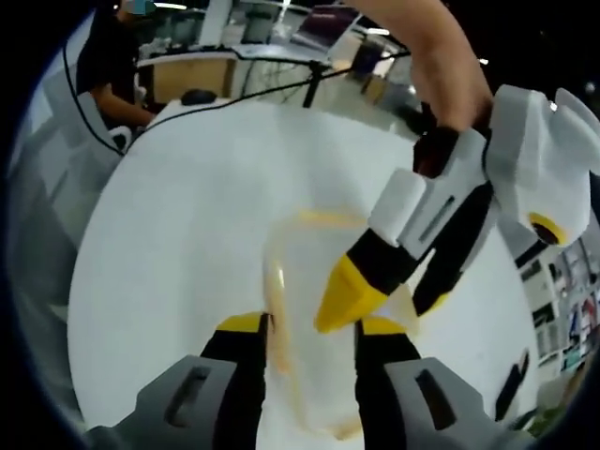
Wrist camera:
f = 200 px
Q: Could you estimate how far the container at (309, 272) is from the camera?
a: 0.10 m
b: 0.22 m
c: 0.05 m
d: 0.46 m
A: b
Q: How far is the container at (309, 272) to the yellow latch at (319, 217)?
a: 0.26 m
b: 0.15 m
c: 0.08 m
d: 0.48 m
A: c
Q: Give the 3D distance separating the surface at (174, 186) and the surface at (277, 283).
a: 0.07 m
b: 0.14 m
c: 0.19 m
d: 0.10 m
A: c
Q: How far does the camera sit from the surface at (174, 186)?
a: 0.23 m
b: 0.48 m
A: a
Q: closer to camera: the yellow latch at (319, 217) or the surface at (277, 283)?
a: the surface at (277, 283)
b: the yellow latch at (319, 217)
A: a
